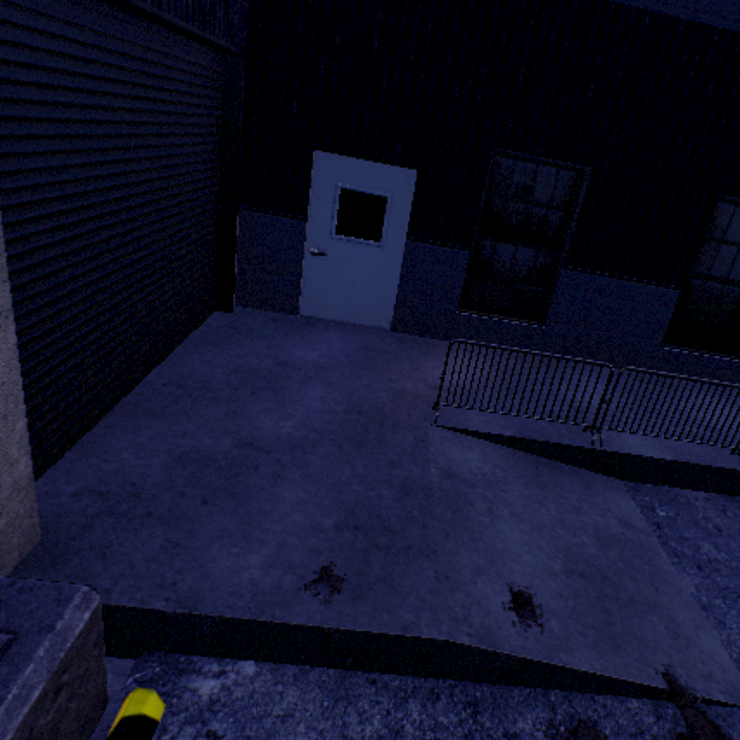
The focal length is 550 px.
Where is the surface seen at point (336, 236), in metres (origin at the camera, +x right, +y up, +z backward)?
(-0.47, 2.02, -8.64)

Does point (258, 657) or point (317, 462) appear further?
point (317, 462)

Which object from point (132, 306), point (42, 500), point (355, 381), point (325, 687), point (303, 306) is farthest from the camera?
point (303, 306)

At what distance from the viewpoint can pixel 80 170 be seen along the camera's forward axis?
4.59 m

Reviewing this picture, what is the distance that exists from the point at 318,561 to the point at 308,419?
7.05 ft

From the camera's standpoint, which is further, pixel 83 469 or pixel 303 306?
pixel 303 306

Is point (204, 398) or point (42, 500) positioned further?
point (204, 398)

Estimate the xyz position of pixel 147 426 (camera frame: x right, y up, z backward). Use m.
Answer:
(-2.08, -0.55, -5.52)

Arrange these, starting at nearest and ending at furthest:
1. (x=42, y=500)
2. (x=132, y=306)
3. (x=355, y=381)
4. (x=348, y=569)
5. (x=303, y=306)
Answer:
(x=348, y=569), (x=42, y=500), (x=132, y=306), (x=355, y=381), (x=303, y=306)

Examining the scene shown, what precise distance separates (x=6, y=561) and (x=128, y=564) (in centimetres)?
68

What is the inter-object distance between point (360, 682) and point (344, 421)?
291cm

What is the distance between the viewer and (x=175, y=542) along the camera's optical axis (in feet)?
13.6

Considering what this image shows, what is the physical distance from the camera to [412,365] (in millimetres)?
7894

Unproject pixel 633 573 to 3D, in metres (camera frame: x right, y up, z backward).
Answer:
(2.45, -1.89, -4.83)

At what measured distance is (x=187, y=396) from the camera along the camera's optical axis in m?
6.16

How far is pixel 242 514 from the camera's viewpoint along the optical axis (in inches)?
178

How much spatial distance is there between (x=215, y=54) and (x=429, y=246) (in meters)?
3.71

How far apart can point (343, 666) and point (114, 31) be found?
520 cm

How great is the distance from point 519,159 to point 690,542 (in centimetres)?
569

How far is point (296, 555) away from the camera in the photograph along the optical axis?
4.15 m

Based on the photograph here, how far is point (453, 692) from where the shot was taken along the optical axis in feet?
12.0

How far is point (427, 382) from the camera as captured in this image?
7.41 meters

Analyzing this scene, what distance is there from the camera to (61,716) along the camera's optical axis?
9.35 ft
